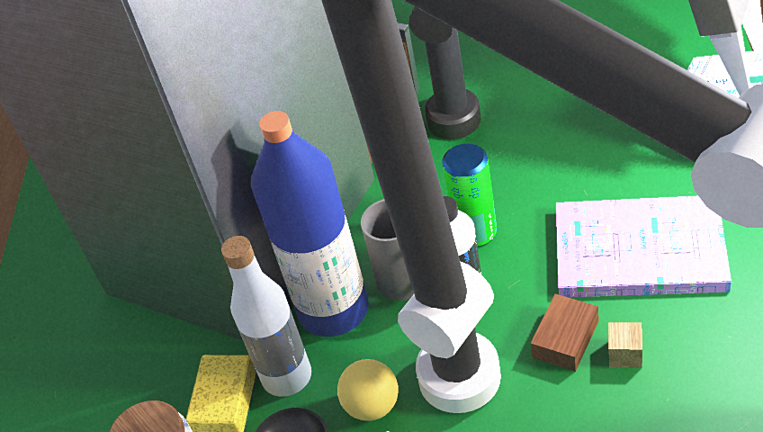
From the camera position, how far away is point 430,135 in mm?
1542

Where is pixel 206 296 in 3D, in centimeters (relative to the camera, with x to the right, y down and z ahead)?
(-20.3, 9.3, 131.7)

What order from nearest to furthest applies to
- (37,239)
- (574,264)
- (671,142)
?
(671,142)
(574,264)
(37,239)

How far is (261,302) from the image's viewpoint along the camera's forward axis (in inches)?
46.66

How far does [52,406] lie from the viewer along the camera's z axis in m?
1.341

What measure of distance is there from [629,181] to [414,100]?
54.5 cm

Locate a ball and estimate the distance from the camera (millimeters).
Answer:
[367, 390], 1212 millimeters

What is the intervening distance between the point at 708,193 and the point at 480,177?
0.524m

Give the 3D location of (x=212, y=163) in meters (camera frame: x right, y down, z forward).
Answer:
(-0.171, -0.053, 1.150)

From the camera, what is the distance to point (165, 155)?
3.692 ft

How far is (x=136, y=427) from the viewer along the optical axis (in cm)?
115.8

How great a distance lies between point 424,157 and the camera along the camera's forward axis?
1005mm

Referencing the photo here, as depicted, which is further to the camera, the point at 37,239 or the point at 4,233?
the point at 4,233

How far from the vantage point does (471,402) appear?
1229 mm

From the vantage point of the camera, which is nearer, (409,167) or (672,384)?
(409,167)

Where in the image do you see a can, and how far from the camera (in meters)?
(471, 187), 1.316 meters

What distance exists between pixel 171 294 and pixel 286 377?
0.189m

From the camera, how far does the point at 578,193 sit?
4.690ft

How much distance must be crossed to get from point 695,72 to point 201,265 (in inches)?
24.81
